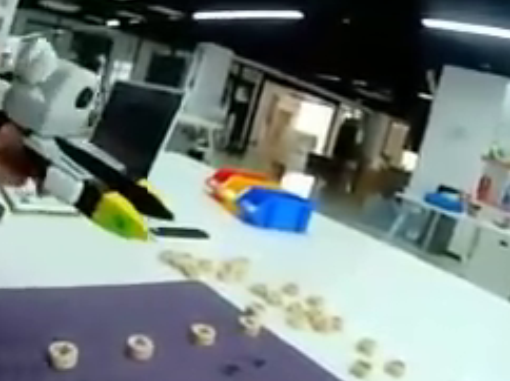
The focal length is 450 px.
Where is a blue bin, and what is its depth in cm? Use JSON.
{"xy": [264, 209], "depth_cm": 105.4}
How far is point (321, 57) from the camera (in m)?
5.135
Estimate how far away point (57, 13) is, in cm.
495.1
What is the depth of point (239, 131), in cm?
533.7
